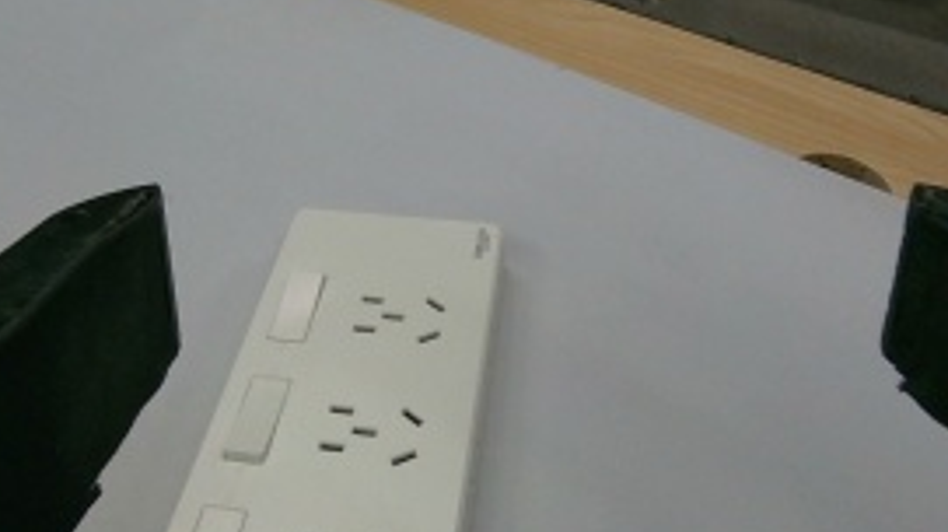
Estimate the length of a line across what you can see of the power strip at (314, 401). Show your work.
Actual span ≈ 8.3 cm
Opposite edges: (226, 389), (472, 423)
Span in the image = √((472 − 226)² + (423 − 389)²) = 248 px
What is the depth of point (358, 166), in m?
0.363
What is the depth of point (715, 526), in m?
0.237
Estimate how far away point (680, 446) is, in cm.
25.7
